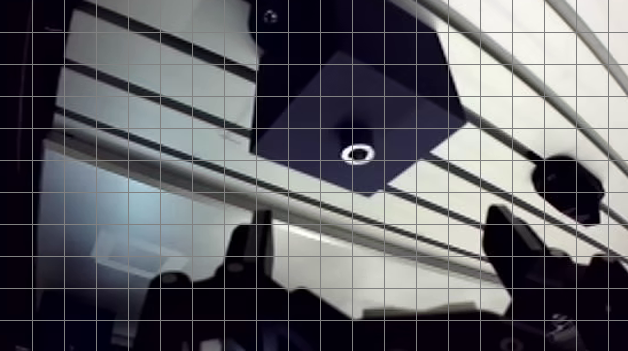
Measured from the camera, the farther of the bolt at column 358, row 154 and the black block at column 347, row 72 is the bolt.
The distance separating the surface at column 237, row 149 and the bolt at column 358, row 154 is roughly 141mm.
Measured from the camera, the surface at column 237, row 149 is 321mm away.
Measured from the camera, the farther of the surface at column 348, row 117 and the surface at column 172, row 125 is the surface at column 172, row 125.
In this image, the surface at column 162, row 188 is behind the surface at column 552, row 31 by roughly 110mm.
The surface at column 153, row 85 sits 266mm from the camera.
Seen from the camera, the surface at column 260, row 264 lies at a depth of 129mm.
